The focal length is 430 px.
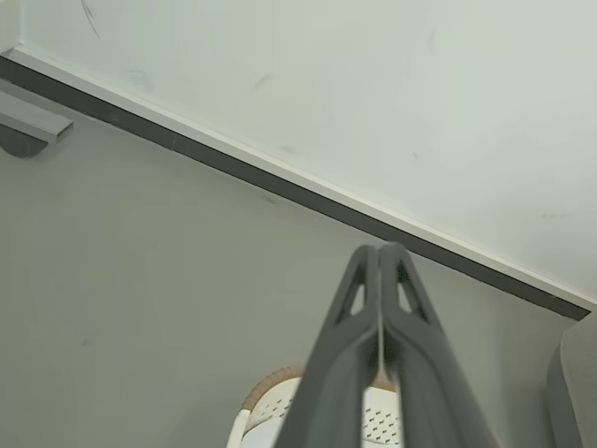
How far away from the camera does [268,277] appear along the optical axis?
0.699 meters

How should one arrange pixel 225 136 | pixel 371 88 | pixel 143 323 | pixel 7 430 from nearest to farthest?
1. pixel 7 430
2. pixel 143 323
3. pixel 371 88
4. pixel 225 136

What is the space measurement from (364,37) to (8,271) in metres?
0.556

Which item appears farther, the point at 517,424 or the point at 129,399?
the point at 517,424

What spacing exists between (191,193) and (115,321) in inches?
10.30

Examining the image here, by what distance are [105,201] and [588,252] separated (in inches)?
33.93

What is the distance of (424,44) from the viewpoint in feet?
1.979

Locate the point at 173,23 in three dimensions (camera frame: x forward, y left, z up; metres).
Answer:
(0.673, 0.184, 0.300)

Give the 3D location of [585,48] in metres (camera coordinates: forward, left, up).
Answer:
(0.549, -0.405, 0.252)

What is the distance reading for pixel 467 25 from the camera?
0.572m

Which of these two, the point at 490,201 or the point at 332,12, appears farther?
the point at 490,201

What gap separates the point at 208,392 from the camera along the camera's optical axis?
0.546 m

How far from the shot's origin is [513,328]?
802 millimetres

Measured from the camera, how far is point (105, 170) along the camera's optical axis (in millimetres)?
733

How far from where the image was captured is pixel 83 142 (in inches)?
29.85

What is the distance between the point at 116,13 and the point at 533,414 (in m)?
0.924

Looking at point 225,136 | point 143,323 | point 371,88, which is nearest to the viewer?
point 143,323

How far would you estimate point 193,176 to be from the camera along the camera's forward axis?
794 millimetres

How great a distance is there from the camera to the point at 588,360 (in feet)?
1.864

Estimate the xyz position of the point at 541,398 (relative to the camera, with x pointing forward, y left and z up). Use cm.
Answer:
(70.1, -42.9, -31.1)

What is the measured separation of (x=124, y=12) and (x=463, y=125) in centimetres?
54.5

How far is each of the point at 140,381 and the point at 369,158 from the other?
47.7 cm

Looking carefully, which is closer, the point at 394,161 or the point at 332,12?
the point at 332,12
